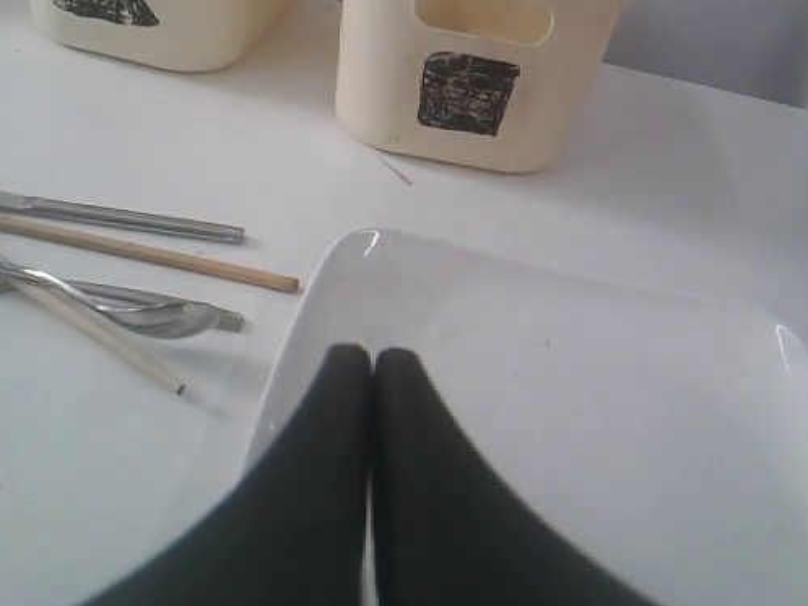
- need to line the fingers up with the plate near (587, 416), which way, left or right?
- right
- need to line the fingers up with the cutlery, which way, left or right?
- left
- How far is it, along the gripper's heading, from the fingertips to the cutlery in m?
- 0.275m
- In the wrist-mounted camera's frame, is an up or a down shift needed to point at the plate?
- down
